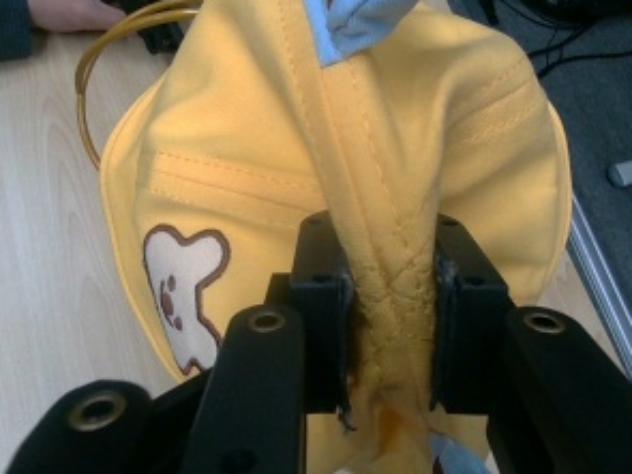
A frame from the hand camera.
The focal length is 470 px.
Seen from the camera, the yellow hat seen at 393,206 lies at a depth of 8.7 centimetres.
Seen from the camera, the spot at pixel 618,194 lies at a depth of 134.8 centimetres.
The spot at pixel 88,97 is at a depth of 44.0 centimetres.
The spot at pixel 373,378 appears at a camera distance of 9.1 centimetres.
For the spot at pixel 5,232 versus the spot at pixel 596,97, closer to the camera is the spot at pixel 5,232.
